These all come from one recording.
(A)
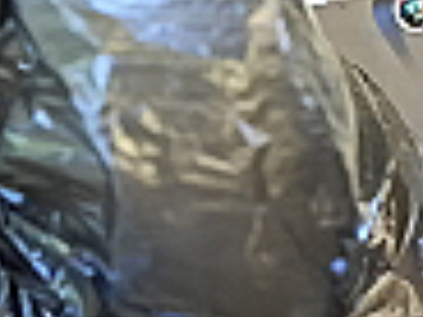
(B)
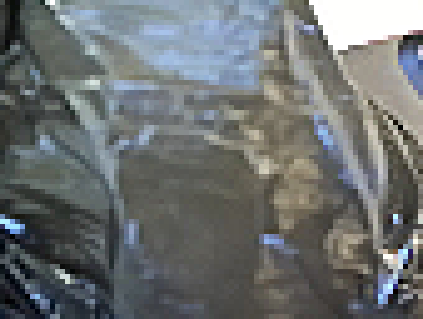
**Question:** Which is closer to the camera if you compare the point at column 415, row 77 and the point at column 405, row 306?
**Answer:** The point at column 405, row 306.

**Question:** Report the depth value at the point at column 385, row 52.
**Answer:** Around 57.3 cm.

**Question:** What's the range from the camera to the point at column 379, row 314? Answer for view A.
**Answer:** Around 13.8 cm.

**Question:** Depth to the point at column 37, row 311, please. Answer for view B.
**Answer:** Around 12.6 cm.

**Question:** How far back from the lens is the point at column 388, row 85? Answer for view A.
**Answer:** Around 54.3 cm.

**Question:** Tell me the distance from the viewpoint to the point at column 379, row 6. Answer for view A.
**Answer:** Around 57.4 cm.

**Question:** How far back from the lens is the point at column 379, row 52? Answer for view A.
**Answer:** Around 55.2 cm.

